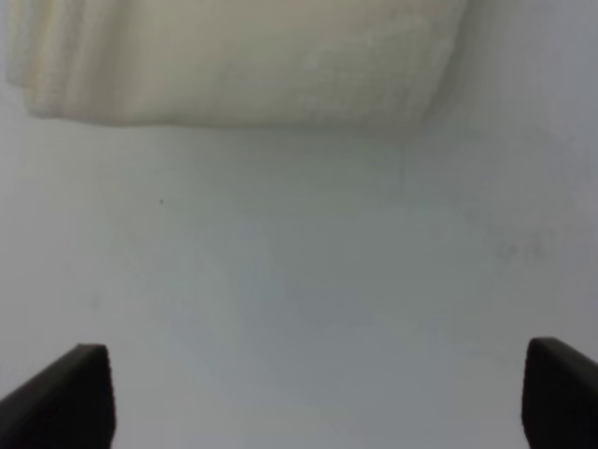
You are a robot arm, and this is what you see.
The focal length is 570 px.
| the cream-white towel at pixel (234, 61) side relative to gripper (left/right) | left |
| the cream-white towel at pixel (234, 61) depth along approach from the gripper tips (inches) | 1.2 |
